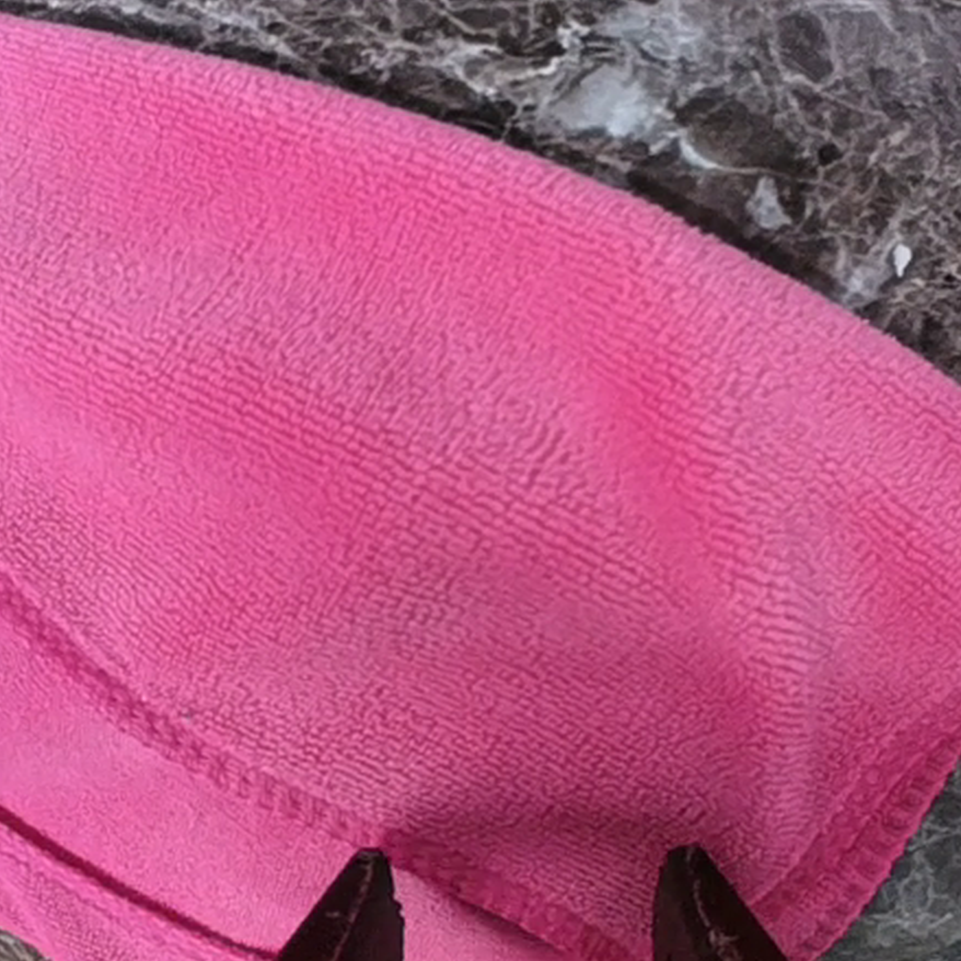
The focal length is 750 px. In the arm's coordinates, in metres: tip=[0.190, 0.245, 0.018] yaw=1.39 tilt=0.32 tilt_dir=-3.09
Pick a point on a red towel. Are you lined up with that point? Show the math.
Red towel: at (338, 480)
Where the gripper would land: (529, 868)
Offset right in the picture ~ -0.022 m
Offset up in the picture ~ 0.055 m
Picture right, in the arm's axes = (cos(yaw), sin(yaw)) = (cos(1.39), sin(1.39)) = (0.180, 0.984)
Picture up, in the arm's axes = (-sin(yaw), cos(yaw)) = (-0.984, 0.180)
Move = offset right * picture right + offset up * picture up = -0.022 * (0.180, 0.984) + 0.055 * (-0.984, 0.180) = (-0.058, -0.012) m
New position = tip + move = (0.190, 0.245) + (-0.058, -0.012) = (0.132, 0.233) m
Length of the move = sqrt((-0.058)**2 + (-0.012)**2) = 0.059 m
Lined up (within 0.02 m)? 0.059 >= 0.02, so no
